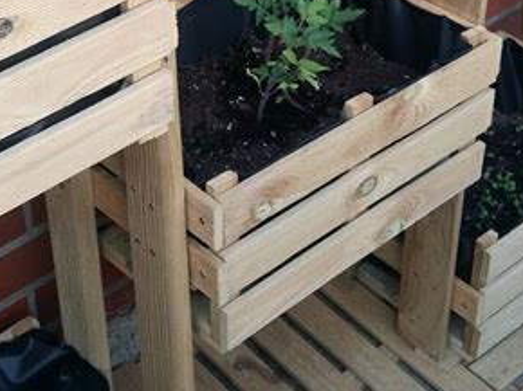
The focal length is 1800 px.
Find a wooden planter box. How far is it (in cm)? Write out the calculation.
Pixel: (327, 188)
Edges: (193, 281), (496, 69)
Apparent size = √((496 - 193)² + (281 - 69)²) = 370 px
Physical size ≈ 35.4 cm
Depth = focal length × physical size / apparent size = 1800 × 35.4 / 370 = 172.2 cm
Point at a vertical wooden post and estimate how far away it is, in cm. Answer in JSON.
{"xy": [157, 188], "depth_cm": 163.4}
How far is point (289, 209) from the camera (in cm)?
169.8
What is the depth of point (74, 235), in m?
1.840
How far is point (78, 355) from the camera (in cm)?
189.3
